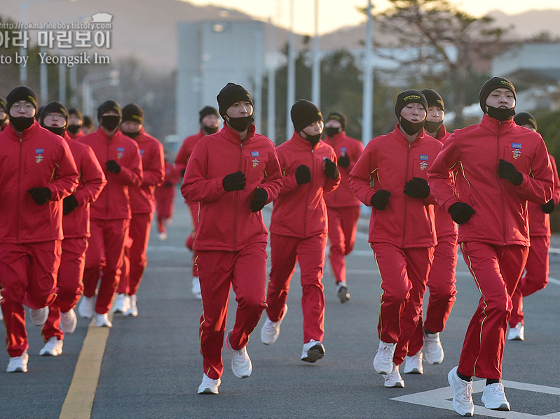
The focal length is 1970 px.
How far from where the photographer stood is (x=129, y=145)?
21.1 metres

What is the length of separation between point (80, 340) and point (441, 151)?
19.6 ft

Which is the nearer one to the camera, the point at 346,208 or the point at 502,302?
the point at 502,302

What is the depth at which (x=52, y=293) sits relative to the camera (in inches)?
629

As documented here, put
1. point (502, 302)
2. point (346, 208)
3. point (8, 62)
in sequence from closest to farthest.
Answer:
point (502, 302) → point (346, 208) → point (8, 62)

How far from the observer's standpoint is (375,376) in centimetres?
1535

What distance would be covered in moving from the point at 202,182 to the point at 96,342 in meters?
4.88

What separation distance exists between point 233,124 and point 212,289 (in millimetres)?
1188

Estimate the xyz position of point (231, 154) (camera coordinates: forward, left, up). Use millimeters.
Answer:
(14061, 344, 389)

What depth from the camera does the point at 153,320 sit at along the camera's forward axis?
2121 cm

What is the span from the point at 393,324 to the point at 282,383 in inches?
38.1

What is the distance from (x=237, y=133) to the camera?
46.1 ft

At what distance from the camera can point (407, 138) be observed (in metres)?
15.1

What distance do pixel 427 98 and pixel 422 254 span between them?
75.9 inches

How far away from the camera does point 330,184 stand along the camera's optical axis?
17.5 m

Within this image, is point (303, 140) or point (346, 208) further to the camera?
point (346, 208)

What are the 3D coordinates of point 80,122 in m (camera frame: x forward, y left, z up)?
(23.22, 2.34, 1.03)

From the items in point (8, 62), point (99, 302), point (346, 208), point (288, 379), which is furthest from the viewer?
point (8, 62)

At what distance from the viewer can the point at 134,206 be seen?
73.0ft

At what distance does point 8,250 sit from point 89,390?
1830mm

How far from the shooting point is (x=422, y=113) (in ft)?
49.0

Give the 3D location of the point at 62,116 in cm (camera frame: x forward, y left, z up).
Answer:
(1821, 201, 86)

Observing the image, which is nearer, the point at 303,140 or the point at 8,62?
the point at 303,140
